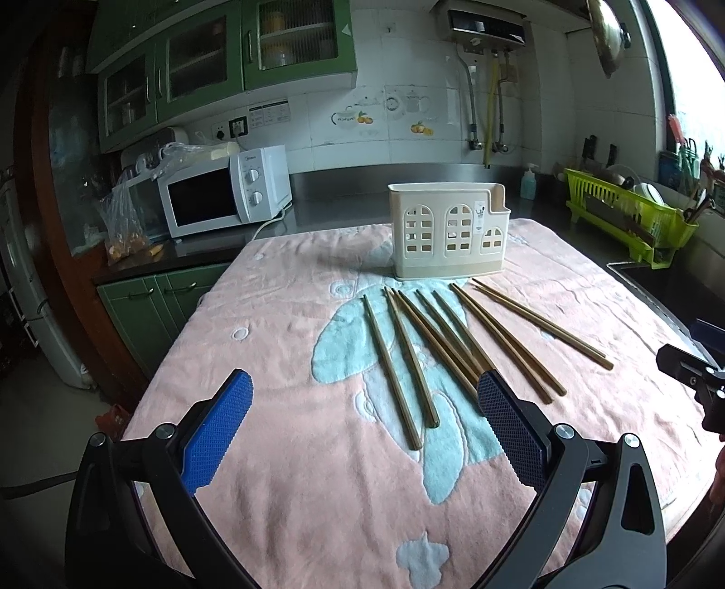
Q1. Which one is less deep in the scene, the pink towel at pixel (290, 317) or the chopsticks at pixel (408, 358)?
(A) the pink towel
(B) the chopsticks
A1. B

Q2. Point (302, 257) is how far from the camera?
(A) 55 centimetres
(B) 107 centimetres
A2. A

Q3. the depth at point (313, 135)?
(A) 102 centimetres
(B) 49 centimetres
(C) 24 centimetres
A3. A

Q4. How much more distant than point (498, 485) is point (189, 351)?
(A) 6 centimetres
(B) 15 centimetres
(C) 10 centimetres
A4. B

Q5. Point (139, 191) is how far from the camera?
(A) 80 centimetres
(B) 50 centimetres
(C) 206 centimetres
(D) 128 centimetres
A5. A

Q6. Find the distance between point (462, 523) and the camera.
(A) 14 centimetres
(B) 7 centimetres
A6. A

